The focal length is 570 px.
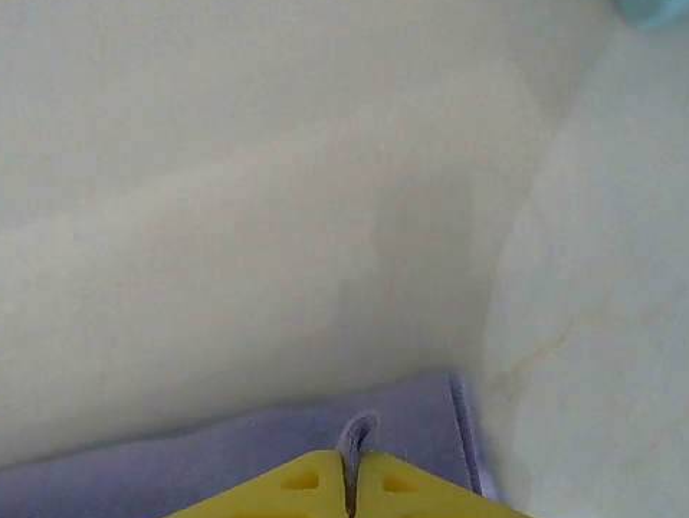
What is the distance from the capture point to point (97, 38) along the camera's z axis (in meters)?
0.178

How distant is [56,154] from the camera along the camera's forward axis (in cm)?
18.3

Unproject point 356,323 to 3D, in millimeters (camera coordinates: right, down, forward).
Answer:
(4, 20, 176)

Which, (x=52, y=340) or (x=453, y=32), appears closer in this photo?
(x=453, y=32)

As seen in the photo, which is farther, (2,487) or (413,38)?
(2,487)

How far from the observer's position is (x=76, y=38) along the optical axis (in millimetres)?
179

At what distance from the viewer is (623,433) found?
168mm

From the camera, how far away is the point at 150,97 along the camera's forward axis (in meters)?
0.178

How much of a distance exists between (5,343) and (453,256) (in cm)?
15.4

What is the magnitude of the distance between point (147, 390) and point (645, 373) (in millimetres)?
157

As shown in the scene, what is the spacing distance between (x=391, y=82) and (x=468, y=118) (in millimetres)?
25

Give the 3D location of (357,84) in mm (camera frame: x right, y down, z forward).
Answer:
(4, -52, 169)

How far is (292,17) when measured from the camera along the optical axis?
0.170 meters

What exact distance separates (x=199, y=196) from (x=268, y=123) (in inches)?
1.24

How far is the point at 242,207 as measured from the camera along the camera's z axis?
6.97 inches

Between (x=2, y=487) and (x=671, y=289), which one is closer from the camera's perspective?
(x=671, y=289)

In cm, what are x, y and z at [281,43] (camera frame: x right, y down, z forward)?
(-1.9, -6.4, 17.1)

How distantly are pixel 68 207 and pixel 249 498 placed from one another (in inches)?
5.65

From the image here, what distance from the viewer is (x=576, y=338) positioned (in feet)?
0.549

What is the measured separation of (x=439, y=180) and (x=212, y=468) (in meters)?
0.115

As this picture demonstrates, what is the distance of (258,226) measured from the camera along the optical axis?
0.177 m
